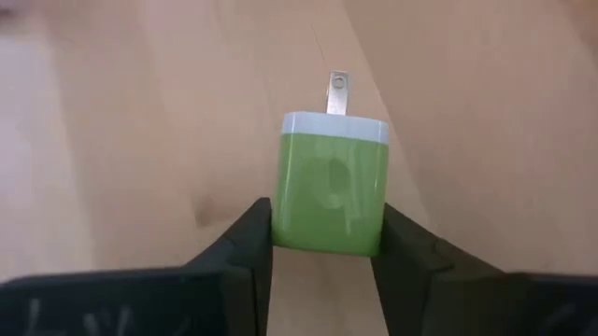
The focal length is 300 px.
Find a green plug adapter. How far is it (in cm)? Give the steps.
Pixel: (332, 190)
Opposite edges: (280, 156), (386, 167)
Size in pixels = sqrt((386 - 280)^2 + (167 - 156)^2) = 107 px
Physical size: about 2.9 cm
Distance = focal length * physical size / size in pixels = 300 * 2.9 / 107 = 8.1 cm
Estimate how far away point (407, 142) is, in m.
0.127
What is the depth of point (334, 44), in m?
0.138
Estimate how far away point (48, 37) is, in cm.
14.7
